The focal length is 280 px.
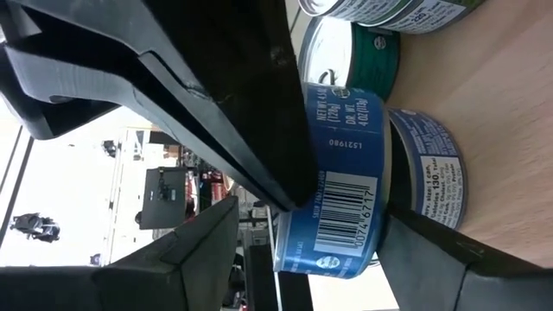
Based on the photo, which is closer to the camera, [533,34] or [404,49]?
[533,34]

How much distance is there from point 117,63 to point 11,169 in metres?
2.882

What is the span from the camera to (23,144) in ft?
7.355

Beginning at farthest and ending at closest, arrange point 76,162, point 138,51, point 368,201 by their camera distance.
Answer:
point 76,162, point 368,201, point 138,51

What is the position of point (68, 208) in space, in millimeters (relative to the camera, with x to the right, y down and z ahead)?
(-2793, 669, 3676)

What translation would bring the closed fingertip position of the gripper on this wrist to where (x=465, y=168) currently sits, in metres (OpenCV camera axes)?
(0.074, -0.015, 0.016)

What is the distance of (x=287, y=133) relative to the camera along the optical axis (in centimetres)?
7.5

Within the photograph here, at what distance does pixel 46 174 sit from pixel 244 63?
4.657m

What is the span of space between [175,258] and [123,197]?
4680 mm

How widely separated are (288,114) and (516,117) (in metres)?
0.095

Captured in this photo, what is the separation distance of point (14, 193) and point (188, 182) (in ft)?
4.534

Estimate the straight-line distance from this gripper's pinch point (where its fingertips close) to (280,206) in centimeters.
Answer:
2.7

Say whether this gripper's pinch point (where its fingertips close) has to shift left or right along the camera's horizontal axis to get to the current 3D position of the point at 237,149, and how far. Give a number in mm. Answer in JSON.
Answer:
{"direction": "left", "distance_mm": 21}

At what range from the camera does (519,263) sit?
0.057 meters

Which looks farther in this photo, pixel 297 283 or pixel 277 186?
pixel 297 283

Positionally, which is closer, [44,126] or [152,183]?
[44,126]

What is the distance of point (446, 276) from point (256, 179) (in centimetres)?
5.1

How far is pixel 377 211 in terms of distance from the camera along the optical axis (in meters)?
0.090

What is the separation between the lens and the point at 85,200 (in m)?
3.836

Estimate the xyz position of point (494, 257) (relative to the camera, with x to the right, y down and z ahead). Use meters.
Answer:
(0.047, 0.022, 0.061)

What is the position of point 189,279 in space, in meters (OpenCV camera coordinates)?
(-0.019, 0.026, 0.060)

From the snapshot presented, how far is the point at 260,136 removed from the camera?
0.231ft

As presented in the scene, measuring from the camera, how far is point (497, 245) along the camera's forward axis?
113 mm

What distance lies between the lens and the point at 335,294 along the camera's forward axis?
0.233 m

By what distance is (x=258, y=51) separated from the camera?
0.225ft

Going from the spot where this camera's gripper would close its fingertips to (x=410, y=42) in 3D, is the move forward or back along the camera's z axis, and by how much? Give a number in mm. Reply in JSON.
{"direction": "forward", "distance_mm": 48}

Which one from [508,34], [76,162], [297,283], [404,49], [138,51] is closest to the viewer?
[138,51]
